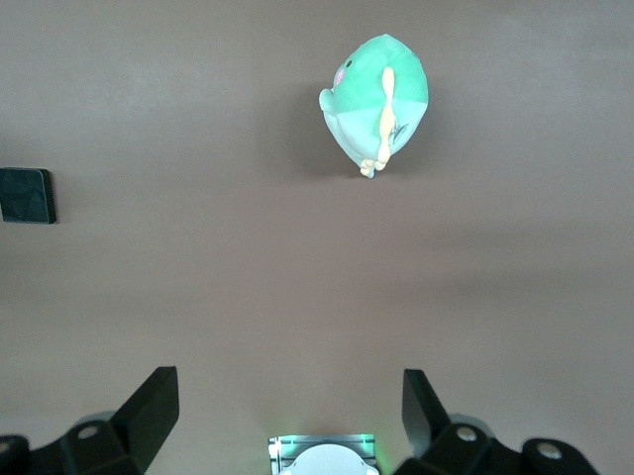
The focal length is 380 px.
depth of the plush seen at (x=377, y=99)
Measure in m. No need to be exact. I'd say 0.39 m.
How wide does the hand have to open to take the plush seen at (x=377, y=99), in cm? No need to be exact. About 11 cm across.
